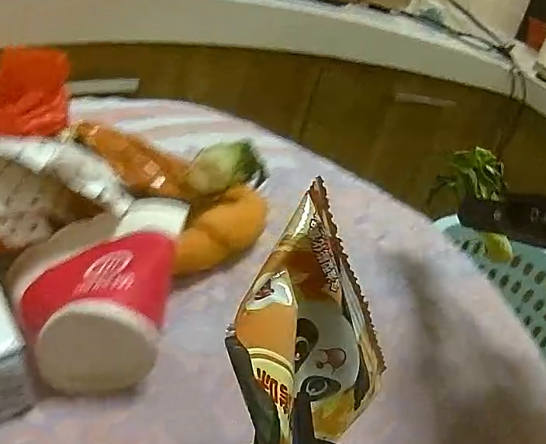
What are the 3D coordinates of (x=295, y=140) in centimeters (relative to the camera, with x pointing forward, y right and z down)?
(61.0, 2.9, -10.6)

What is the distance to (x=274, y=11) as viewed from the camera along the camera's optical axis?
1.516ft

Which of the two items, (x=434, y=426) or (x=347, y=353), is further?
(x=434, y=426)

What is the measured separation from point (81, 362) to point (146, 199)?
90 mm

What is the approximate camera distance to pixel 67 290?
17.2 cm

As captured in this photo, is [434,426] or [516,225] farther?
[434,426]

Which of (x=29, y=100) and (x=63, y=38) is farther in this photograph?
(x=63, y=38)

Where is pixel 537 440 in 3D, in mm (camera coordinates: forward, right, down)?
(223, 154, 121)

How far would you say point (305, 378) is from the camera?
0.13 meters

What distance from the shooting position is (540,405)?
0.818 ft

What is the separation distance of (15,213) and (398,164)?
2.129 ft

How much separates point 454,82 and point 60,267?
2.188 feet

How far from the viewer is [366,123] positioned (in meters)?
0.65

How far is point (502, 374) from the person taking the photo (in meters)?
0.26

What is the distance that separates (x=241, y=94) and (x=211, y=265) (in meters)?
0.31

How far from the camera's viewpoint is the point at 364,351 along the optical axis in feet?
0.42

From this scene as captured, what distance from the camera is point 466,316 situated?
30.3cm

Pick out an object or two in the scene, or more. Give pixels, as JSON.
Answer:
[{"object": "orange snack wrapper", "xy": [305, 348]}]
